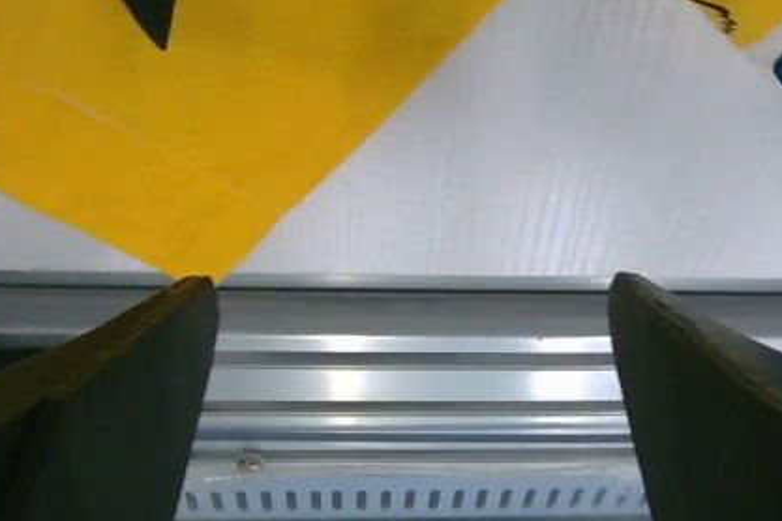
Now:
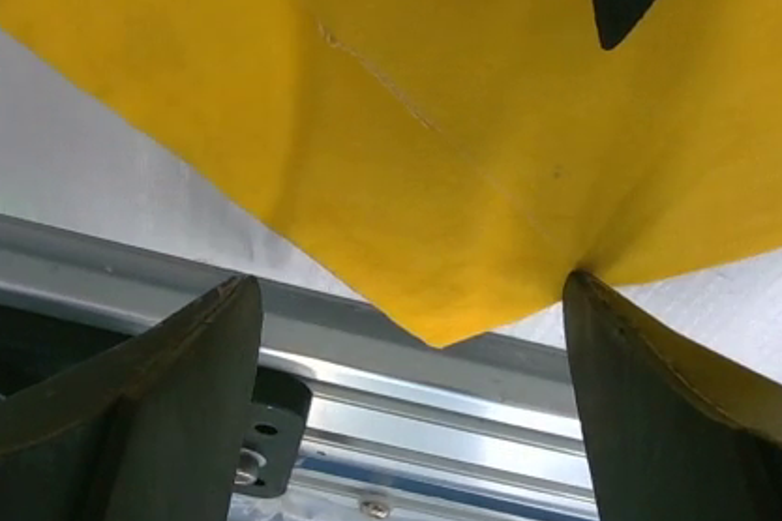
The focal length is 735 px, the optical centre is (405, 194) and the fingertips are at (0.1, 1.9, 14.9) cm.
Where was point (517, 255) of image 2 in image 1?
[214, 201]
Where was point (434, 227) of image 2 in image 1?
[153, 193]
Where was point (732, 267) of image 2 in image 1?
[341, 171]
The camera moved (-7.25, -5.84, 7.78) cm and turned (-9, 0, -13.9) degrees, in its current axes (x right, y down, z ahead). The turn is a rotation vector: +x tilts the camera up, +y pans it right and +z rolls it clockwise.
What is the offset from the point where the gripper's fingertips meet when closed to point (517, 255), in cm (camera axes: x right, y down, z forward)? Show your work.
In image 1: (214, 201)
Lens distortion: small
Without the rotation = (214, 201) rotated by (9, 0, 13.9) degrees = (229, 39)
Parallax in x = 229 - 517 = -288 px
Pixels from centre = 229 - 405 = -176 px
Depth = (focal length * move right - pixels from centre * move ahead) / parallax = (735 * (-7.25) - (-176) * 7.78) / (-288) = (-5328.75 - (-1369.28)) / (-288) = -3959.47 / (-288) = 13.7 cm
Right of the camera = (x - centre x) * depth / focal length = (517 - 405) * 13.7 / 735 = 2.1 cm
Down from the camera = (y - centre y) * depth / focal length = (255 - 194) * 13.7 / 735 = 1.1 cm
From the fingertips = (right, down, depth) - fingertips = (2.1, 1.1, 13.7) - (0.1, 1.9, 14.9) = (2.0, -0.8, -1.2) cm
Would closing now pinch that exact spot? maybe
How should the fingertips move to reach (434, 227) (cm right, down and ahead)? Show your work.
In image 1: (153, 193)
Lens distortion: small
Without the rotation = (153, 193) rotated by (9, 0, 13.9) degrees = (170, 16)
Parallax in x = 170 - 434 = -264 px
Pixels from centre = 170 - 405 = -235 px
Depth = (focal length * move right - pixels from centre * move ahead) / parallax = (735 * (-7.25) - (-235) * 7.78) / (-264) = (-5328.75 - (-1828.3)) / (-264) = -3500.45 / (-264) = 13.3 cm
Right of the camera = (x - centre x) * depth / focal length = (434 - 405) * 13.3 / 735 = 0.5 cm
Down from the camera = (y - centre y) * depth / focal length = (227 - 194) * 13.3 / 735 = 0.6 cm
From the fingertips = (right, down, depth) - fingertips = (0.5, 0.6, 13.3) - (0.1, 1.9, 14.9) = (0.4, -1.3, -1.6) cm
Would closing now pinch that exact spot? no
